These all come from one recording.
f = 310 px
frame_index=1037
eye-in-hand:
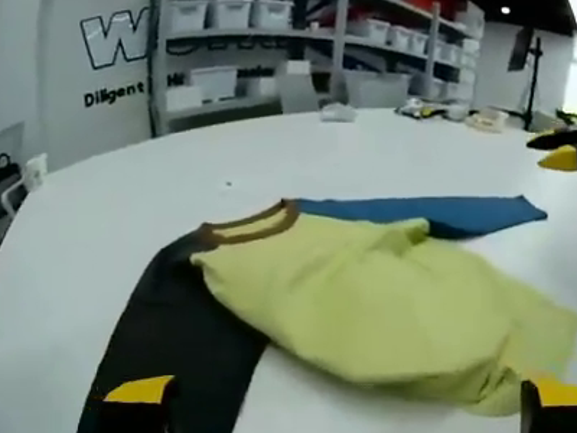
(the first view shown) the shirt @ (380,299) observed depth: 9.9 inches
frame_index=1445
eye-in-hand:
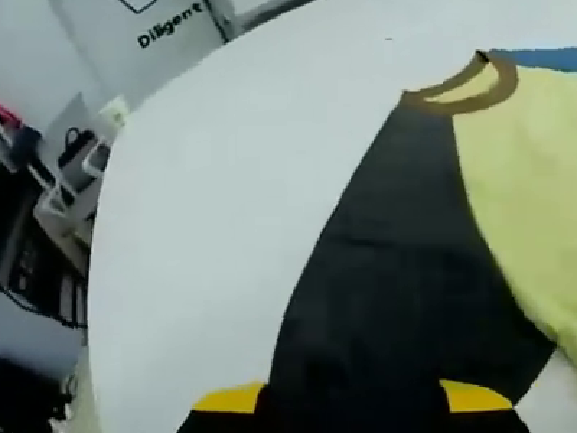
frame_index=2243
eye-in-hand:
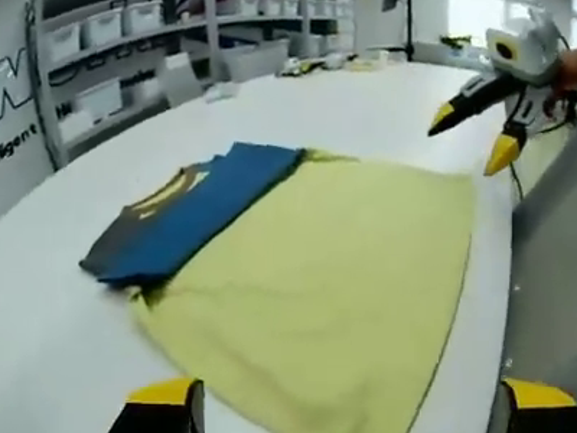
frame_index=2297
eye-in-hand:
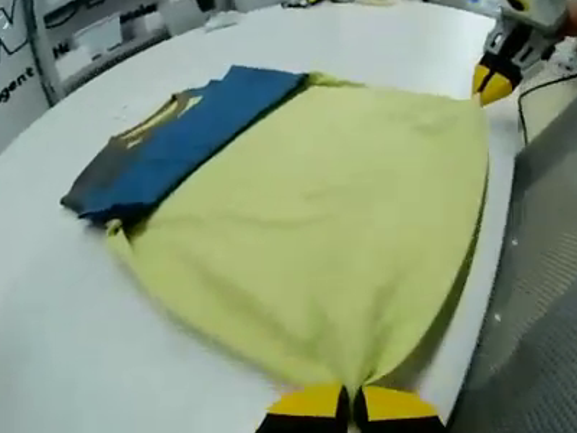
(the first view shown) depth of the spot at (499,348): 6.9 inches
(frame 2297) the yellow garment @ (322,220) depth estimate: 8.6 inches
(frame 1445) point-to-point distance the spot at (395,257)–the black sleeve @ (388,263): 0.2 inches
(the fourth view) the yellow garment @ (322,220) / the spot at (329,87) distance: 9.8 inches
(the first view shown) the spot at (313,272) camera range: 11.1 inches
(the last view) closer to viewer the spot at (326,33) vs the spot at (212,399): the spot at (212,399)
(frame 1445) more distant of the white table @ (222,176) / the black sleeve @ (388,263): the white table
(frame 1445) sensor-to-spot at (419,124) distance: 8.8 inches
